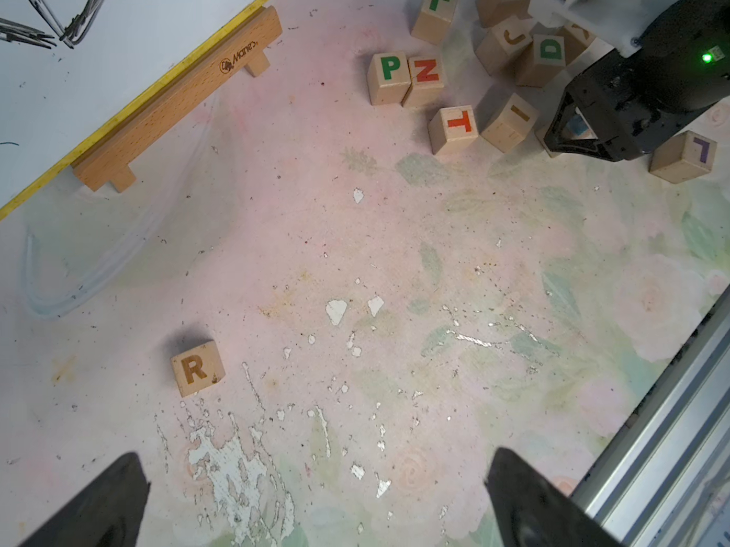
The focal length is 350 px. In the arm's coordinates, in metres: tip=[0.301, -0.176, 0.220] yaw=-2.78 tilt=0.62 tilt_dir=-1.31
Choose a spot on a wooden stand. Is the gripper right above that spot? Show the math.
Wooden stand: pixel (102, 164)
Where the gripper would land: (298, 357)
Error right in the image ≈ -0.143 m
Error up in the image ≈ 0.134 m
Image right, in the arm's axes = (cos(yaw), sin(yaw)) = (cos(-2.78), sin(-2.78)) = (-0.935, -0.354)
Image up, in the arm's axes = (-sin(yaw), cos(yaw)) = (0.354, -0.935)
Move = error right · image right + error up · image up = -0.143 · (-0.935, -0.354) + 0.134 · (0.354, -0.935) = (0.181, -0.075) m
New position = tip + move = (0.301, -0.176) + (0.181, -0.075) = (0.482, -0.251) m
Length of the move = √(0.181² + (-0.075)²) = 0.196 m
Lined up (within 0.02 m)? 0.196 ≥ 0.02, so no
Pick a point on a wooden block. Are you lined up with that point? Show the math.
Wooden block: pixel (199, 371)
Where the gripper would land: (298, 357)
Error right in the image ≈ -0.075 m
Error up in the image ≈ -0.006 m
Image right, in the arm's axes = (cos(yaw), sin(yaw)) = (cos(-2.78), sin(-2.78)) = (-0.935, -0.354)
Image up, in the arm's axes = (-sin(yaw), cos(yaw)) = (0.354, -0.935)
Move = error right · image right + error up · image up = -0.075 · (-0.935, -0.354) + (-0.006) · (0.354, -0.935) = (0.068, 0.032) m
New position = tip + move = (0.301, -0.176) + (0.068, 0.032) = (0.369, -0.144) m
Length of the move = √(0.068² + 0.032²) = 0.075 m
Lined up (within 0.02 m)? 0.075 ≥ 0.02, so no
